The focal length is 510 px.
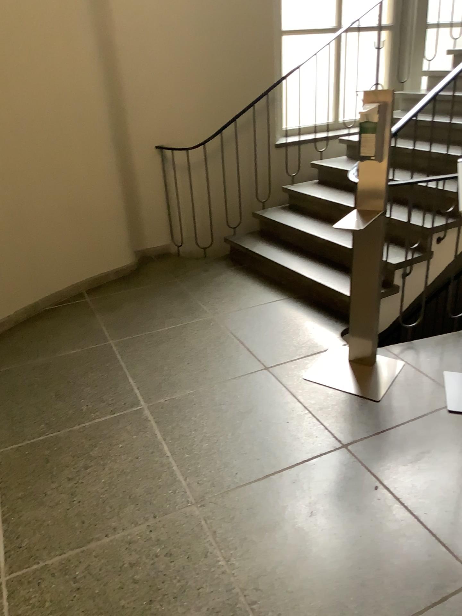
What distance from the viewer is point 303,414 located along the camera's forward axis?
237cm

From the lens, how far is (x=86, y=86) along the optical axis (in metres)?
3.50

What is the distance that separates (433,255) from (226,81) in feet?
7.50

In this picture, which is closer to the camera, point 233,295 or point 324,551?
point 324,551

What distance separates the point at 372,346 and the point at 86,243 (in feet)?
7.31

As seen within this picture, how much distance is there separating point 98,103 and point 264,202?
5.82 feet

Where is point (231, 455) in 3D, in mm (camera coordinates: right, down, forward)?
(4, 646, 2145)

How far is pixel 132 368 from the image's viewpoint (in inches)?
111

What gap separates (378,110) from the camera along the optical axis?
223 centimetres

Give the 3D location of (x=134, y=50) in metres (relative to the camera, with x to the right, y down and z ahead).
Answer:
(-0.72, -1.89, 3.83)

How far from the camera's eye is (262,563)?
5.47 feet

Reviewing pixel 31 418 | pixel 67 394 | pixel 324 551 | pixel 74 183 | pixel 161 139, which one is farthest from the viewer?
pixel 161 139

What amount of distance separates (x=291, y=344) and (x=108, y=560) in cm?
160

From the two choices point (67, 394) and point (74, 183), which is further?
point (74, 183)

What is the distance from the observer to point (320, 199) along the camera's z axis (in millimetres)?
4156

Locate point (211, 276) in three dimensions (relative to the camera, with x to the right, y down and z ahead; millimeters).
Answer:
(-143, -192, 3998)

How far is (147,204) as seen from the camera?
4.29m

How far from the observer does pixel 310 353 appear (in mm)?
2857

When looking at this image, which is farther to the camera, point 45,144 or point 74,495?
point 45,144

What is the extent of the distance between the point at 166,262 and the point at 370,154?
241 cm

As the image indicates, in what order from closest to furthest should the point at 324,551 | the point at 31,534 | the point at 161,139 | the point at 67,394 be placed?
the point at 324,551
the point at 31,534
the point at 67,394
the point at 161,139

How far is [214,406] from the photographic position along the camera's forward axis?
245 centimetres

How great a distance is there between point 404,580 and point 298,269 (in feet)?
7.31
